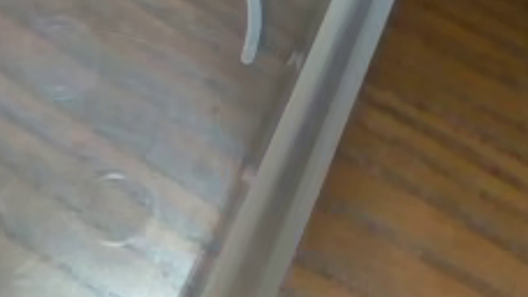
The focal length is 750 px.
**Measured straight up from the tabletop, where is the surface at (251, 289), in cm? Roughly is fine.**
0 centimetres.

